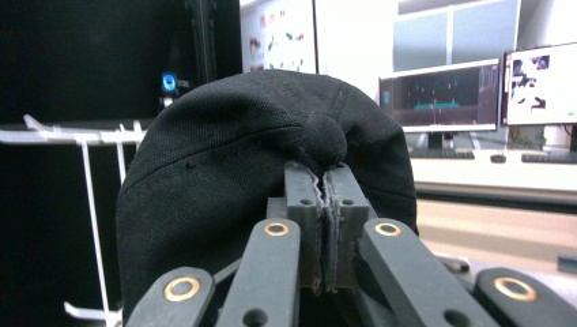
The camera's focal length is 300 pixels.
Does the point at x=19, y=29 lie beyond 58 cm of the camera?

Yes.

